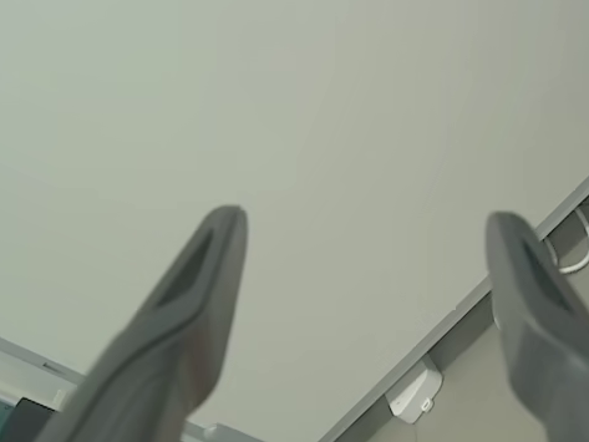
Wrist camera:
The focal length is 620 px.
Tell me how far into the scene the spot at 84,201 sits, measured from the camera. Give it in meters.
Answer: ~0.793 m
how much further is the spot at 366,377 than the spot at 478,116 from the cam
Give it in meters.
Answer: ~0.241 m
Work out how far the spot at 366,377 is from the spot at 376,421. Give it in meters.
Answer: ~0.151 m
